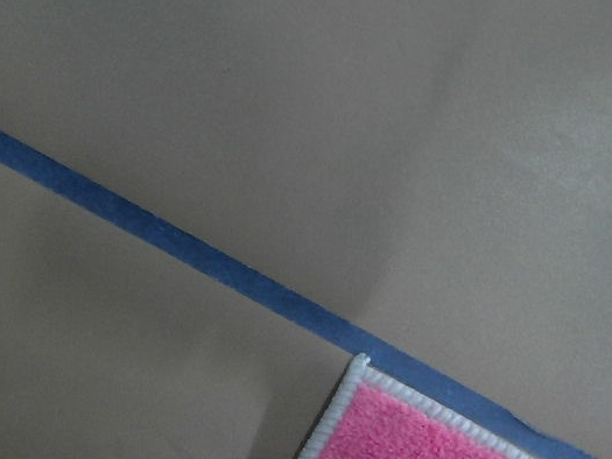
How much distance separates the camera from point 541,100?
223 millimeters
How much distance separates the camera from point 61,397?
193 millimeters
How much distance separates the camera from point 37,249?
196 millimeters
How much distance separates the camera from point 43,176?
199 millimeters
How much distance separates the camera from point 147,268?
200 millimeters
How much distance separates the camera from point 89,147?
201 millimeters
